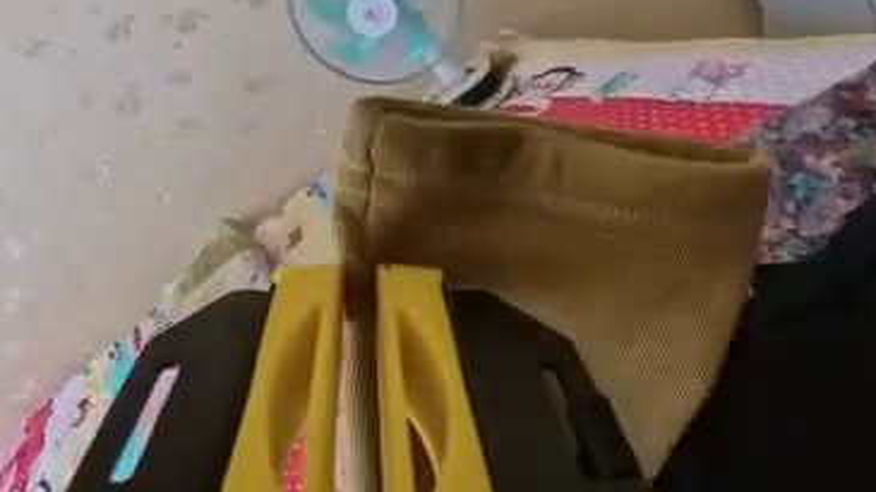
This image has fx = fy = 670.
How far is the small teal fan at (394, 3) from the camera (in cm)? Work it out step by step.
Real span ≈ 37.4 cm
Opposite edges: (289, 3), (462, 3)
Span in pixels = 462 - 289 = 173 px
Distance from the camera = focal length * real span / span in pixels = 670 * 37.4 / 173 = 144.8 cm
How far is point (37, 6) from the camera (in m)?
1.47
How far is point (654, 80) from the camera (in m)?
0.92
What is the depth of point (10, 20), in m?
1.47
